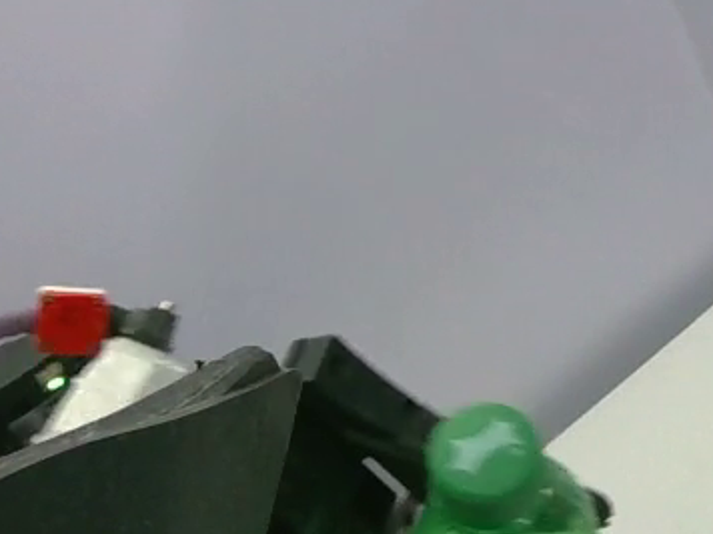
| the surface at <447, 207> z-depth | 88.0 centimeters |
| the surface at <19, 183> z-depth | 75.2 centimeters |
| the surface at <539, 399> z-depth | 95.4 centimeters |
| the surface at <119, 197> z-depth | 77.9 centimeters |
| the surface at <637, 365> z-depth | 99.5 centimeters |
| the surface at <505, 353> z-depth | 93.0 centimeters |
